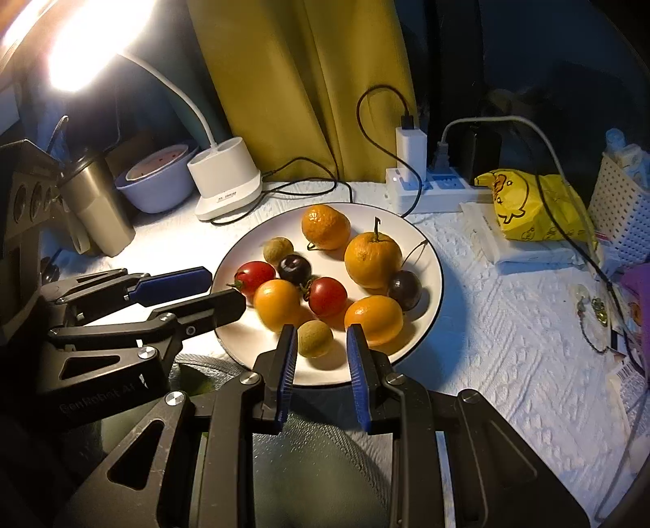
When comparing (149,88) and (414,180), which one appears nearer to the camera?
(414,180)

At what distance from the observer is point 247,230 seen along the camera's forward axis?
0.937 feet

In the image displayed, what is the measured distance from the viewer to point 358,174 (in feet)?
1.075

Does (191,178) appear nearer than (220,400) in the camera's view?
No

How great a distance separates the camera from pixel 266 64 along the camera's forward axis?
0.215 metres

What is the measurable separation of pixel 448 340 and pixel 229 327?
0.158 meters

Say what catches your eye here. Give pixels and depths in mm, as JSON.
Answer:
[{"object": "white plate", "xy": [422, 260], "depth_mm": 187}, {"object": "small greenish-brown fruit", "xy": [315, 338], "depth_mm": 145}, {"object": "tabletop", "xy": [487, 325], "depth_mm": 157}]

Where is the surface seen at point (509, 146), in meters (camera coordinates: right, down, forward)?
(0.208, -0.133, 0.195)

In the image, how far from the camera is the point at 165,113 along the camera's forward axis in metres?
0.335

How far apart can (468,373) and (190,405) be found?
0.161m

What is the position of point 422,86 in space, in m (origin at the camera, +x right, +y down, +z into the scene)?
(0.137, -0.244, 0.255)

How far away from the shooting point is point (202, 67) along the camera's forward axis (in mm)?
240

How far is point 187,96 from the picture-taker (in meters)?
0.243

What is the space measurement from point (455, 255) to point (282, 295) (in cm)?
15.9

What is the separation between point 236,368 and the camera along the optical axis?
0.164m

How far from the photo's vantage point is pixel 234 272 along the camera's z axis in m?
0.207

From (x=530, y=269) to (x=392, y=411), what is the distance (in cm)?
21.4

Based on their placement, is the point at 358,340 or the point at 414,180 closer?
the point at 358,340
